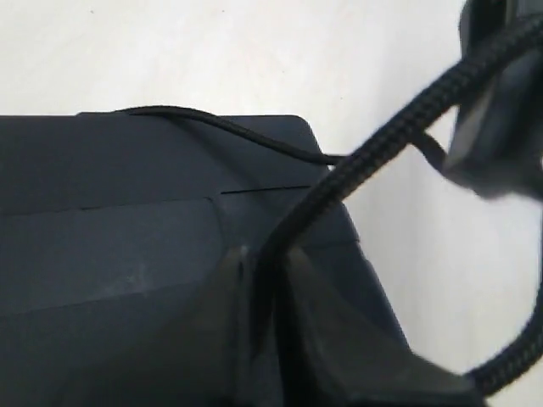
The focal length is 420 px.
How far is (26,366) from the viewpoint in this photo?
0.16 m

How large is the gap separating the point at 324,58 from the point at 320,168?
212 millimetres

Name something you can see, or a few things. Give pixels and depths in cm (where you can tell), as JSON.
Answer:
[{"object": "black cord", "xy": [399, 136]}, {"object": "lid", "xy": [128, 213], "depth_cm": 20.7}]

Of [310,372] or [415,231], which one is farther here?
[415,231]

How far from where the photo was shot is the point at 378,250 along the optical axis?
0.31m

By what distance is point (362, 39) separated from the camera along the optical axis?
18.82 inches

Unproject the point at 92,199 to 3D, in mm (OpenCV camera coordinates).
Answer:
(-87, 7, 206)

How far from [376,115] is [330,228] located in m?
0.20

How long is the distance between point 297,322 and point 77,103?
0.939ft

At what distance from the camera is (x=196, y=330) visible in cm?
7.2

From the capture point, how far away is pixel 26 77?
313mm

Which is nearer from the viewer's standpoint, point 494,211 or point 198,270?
point 198,270

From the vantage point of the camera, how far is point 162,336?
7.0 cm

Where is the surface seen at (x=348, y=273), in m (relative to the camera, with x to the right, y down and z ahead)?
(0.042, 0.048, 0.224)

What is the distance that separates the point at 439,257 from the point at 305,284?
26.5 centimetres

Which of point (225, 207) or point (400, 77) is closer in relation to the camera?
point (225, 207)

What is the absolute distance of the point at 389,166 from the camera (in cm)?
36.8

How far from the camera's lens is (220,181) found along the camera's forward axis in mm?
236
